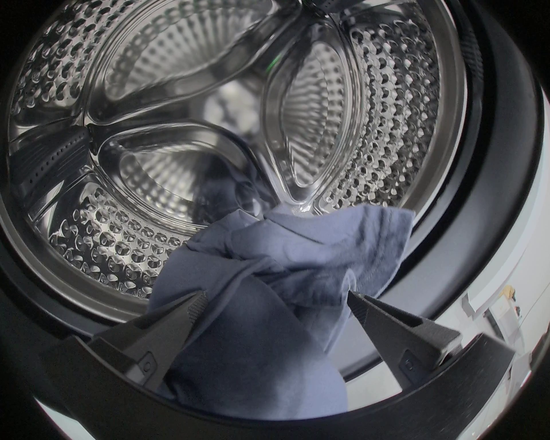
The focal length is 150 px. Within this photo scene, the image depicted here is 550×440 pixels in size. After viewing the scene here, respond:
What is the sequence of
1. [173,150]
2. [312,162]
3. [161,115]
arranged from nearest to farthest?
[161,115], [173,150], [312,162]

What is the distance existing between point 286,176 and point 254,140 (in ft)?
0.330

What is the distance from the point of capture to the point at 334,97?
0.220 meters

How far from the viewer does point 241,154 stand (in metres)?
0.236

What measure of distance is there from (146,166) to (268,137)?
20.8 cm

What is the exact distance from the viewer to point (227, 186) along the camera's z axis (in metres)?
0.270

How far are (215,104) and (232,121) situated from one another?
1.43 inches

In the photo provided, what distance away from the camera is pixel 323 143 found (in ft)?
0.923

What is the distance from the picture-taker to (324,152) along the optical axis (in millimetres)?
293

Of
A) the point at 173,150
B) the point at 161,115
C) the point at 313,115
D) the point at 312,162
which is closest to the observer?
the point at 161,115

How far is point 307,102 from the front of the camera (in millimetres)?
216

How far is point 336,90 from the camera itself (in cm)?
21.7

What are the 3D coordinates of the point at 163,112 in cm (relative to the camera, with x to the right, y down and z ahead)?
(-16.1, -15.6, 15.4)

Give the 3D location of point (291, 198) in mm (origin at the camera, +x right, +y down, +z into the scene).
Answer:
(36, -46, 332)

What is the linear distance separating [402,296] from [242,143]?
39.9 cm

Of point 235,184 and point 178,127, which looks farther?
point 235,184

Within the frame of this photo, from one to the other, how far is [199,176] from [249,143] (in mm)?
103

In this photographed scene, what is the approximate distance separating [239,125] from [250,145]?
0.038 metres

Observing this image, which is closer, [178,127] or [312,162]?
[178,127]

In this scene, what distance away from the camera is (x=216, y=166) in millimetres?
237

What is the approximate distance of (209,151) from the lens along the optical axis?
21.6cm

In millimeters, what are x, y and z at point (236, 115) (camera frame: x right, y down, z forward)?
(-57, -156, 191)
